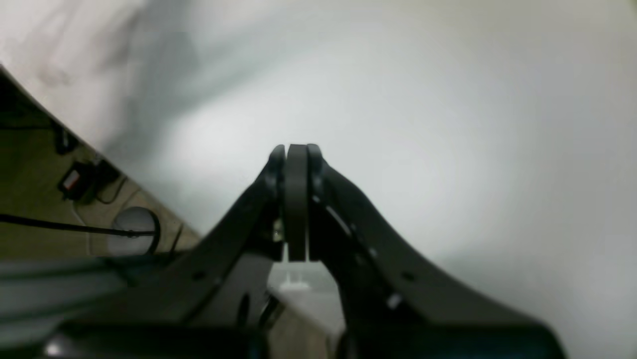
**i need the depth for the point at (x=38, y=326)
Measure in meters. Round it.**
0.15 m

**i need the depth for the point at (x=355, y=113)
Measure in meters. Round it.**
0.20 m

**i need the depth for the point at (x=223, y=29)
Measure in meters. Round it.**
0.23 m

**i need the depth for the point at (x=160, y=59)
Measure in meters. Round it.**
0.24 m

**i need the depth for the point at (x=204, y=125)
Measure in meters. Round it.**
0.22 m

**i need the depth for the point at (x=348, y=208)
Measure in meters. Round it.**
0.08 m

